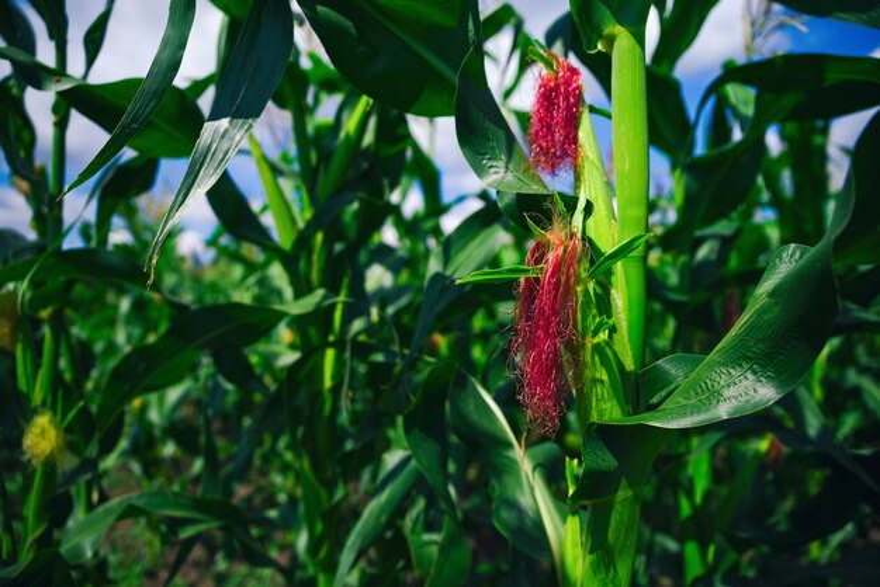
Question: Who's farther from the camera here, the plant stem near (631, 174) or the yellow corn silk near (44, 440)?
Answer: the yellow corn silk

Question: Test: the plant stem near (631, 174) width greater than 0.9 cm? True or false?
Answer: true

Question: From this photo, how wide is the yellow corn silk near (44, 440)? A rough figure will do.
Answer: about 6 cm

